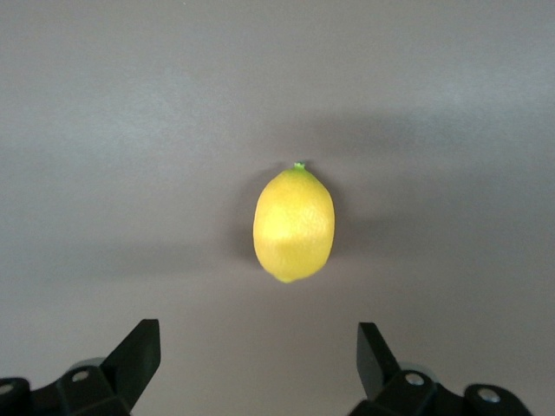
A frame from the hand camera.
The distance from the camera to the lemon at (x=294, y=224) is nine inches.
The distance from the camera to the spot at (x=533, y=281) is twelve inches.
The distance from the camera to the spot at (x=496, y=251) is twelve inches.
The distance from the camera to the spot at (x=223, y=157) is eleven inches.
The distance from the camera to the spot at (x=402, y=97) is eleven inches.
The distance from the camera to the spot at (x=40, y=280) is twelve inches.
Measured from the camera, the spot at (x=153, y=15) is ten inches away.
